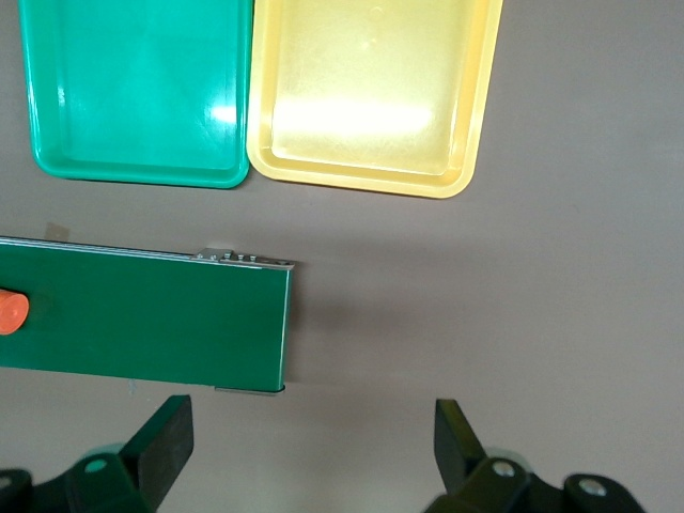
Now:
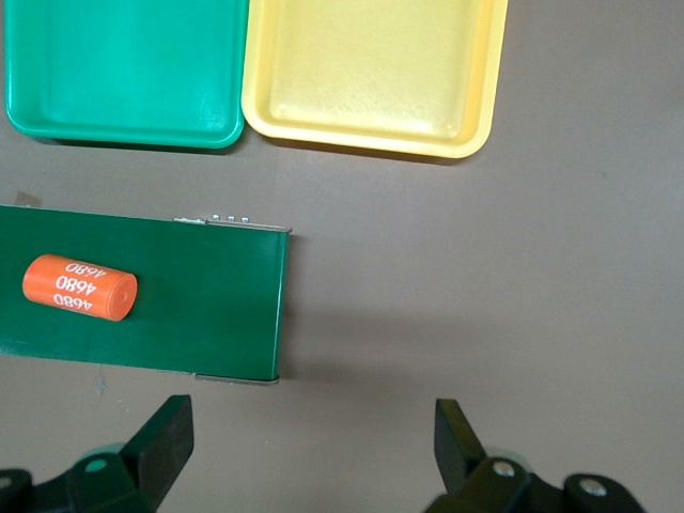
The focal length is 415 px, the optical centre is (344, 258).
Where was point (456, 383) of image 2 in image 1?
[437, 386]
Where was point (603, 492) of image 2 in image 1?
on the gripper
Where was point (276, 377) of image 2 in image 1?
[282, 388]
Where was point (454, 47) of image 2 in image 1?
[443, 90]
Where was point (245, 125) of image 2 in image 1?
[250, 167]
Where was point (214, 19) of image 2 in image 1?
[218, 63]
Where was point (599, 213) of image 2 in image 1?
[569, 243]
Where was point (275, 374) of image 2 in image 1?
[281, 386]
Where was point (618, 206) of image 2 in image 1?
[586, 237]
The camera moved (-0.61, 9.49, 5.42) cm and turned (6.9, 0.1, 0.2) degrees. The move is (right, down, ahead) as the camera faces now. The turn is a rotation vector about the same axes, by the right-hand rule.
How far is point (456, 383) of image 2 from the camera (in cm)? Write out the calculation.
Match in image 1: (437, 386)
Lens distortion: small
With the camera's turn undone = (437, 386) rotated by (-6.9, -0.1, -0.2) degrees = (441, 443)
Shift in y = 443 - 383 = 60 px
Pixels from centre = 443 - 258 = 185 px
Depth = (focal length · move down - pixels from centre · move ahead) / shift = (415 · 9.49 - 185 · 5.42) / 60 = (3938.35 - 1002.7) / 60 = 2935.65 / 60 = 48.9 cm
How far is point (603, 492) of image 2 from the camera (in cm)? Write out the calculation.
Match in image 1: it moves with the camera, so can't triangulate
Estimated depth ≈ 9.2 cm
